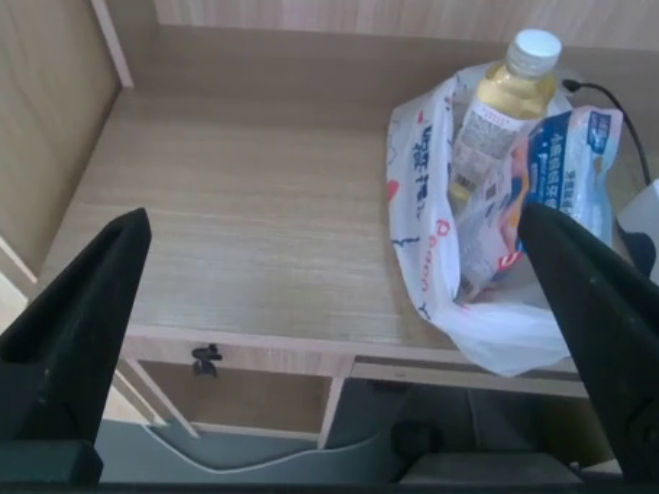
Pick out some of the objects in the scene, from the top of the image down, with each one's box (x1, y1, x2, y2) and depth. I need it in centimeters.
yellow bottle: [449, 29, 562, 213]; 41.5 cm
white plastic bag: [387, 64, 569, 377]; 37.4 cm

